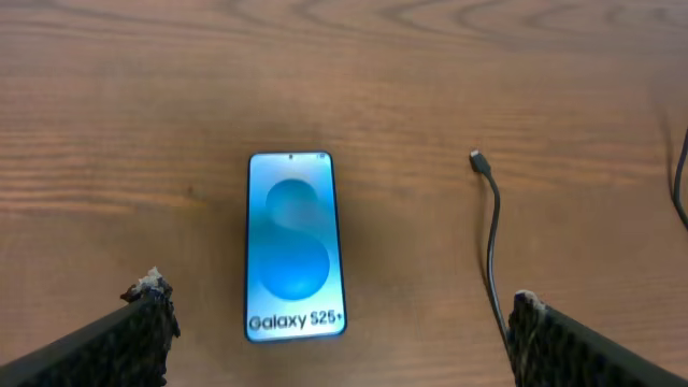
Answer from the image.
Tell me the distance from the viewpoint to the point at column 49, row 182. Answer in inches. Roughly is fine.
11 inches
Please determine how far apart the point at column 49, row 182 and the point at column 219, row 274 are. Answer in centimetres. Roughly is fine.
17 centimetres
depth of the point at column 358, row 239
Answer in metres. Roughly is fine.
0.30 metres
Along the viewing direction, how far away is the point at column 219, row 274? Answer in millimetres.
275 millimetres
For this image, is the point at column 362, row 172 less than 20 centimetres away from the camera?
no
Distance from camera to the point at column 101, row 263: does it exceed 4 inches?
yes
